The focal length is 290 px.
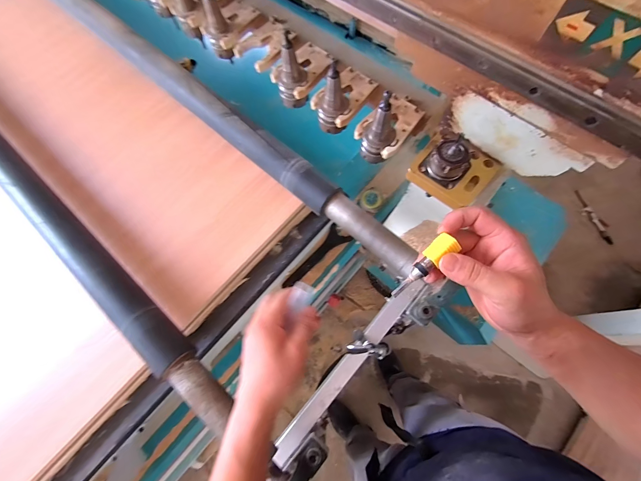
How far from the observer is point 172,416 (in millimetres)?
709

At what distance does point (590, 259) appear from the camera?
5.492ft

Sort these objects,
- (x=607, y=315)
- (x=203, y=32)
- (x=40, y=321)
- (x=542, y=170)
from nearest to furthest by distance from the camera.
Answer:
(x=542, y=170)
(x=203, y=32)
(x=607, y=315)
(x=40, y=321)

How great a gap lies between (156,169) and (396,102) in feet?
1.737

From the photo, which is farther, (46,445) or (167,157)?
(46,445)

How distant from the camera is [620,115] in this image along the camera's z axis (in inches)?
11.10

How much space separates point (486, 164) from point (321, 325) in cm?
114.6

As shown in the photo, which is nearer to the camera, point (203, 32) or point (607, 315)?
point (203, 32)

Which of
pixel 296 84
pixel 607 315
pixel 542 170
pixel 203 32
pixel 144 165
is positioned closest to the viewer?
pixel 542 170

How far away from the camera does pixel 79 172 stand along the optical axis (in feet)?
2.140

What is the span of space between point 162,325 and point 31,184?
1.324 ft

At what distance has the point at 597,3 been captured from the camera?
0.240m

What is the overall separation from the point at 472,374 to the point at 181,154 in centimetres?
148.7

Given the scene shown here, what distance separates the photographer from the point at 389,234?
1.673ft

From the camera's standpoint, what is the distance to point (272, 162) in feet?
1.860

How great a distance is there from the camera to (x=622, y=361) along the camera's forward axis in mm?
256

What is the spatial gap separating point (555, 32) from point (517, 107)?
0.281ft

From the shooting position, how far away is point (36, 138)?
0.708 meters

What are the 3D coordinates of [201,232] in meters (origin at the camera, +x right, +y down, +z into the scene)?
(-0.255, -0.017, 0.625)

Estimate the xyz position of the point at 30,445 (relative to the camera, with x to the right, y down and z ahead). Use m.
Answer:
(-1.072, 0.759, 1.068)

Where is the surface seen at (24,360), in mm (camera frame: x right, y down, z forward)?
(-1137, 462, 1113)

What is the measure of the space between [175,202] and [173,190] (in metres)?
0.027

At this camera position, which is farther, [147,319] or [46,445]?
[46,445]
